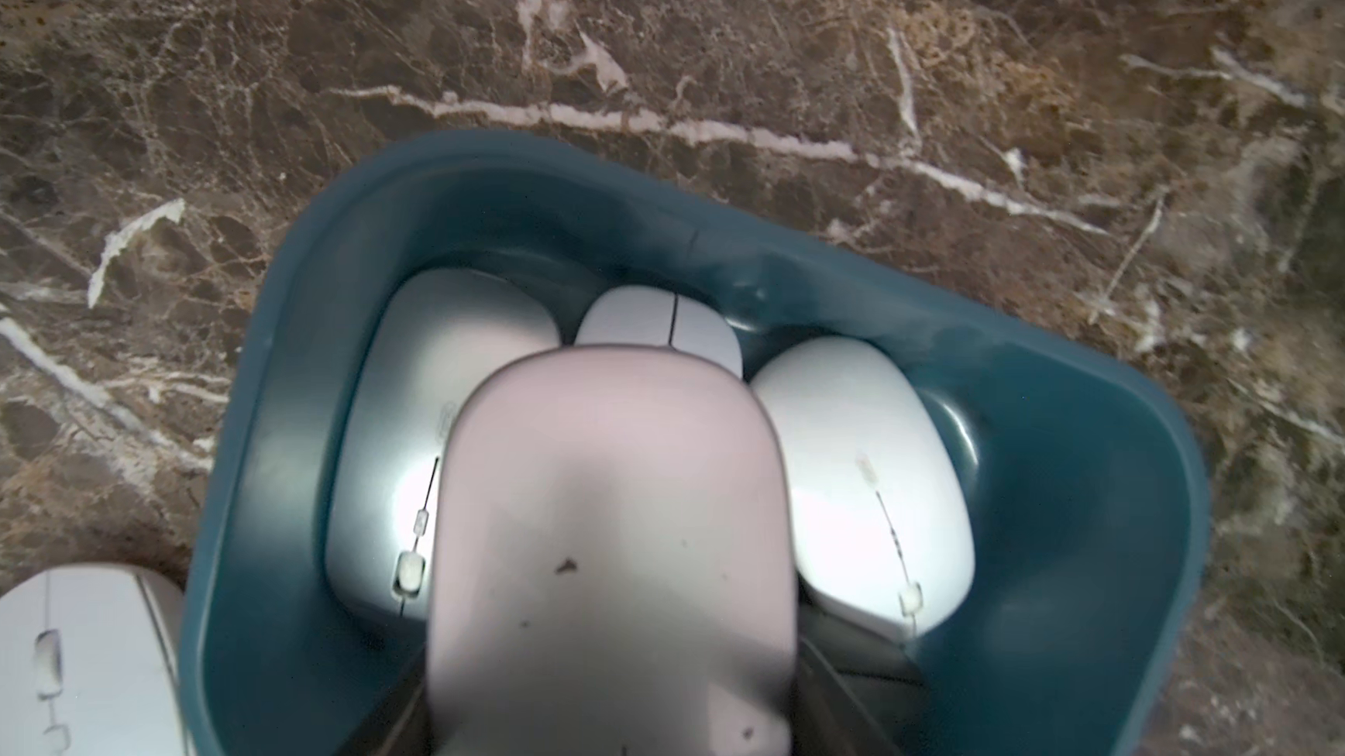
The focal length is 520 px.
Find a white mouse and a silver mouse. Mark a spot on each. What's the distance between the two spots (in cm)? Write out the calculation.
White mouse: at (883, 537), depth ≈ 16.3 cm
Silver mouse: at (459, 321), depth ≈ 15.1 cm
Offset in the image plane ≈ 14.4 cm
Depth offset = 16.3 − 15.1 = 1.2 cm
Distance = √(offset in the image plane² + depth offset²) = √(14.4² + 1.2²) = 14.4 cm
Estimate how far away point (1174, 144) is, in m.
0.19
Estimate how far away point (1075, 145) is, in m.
0.19
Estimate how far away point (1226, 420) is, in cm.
21.1
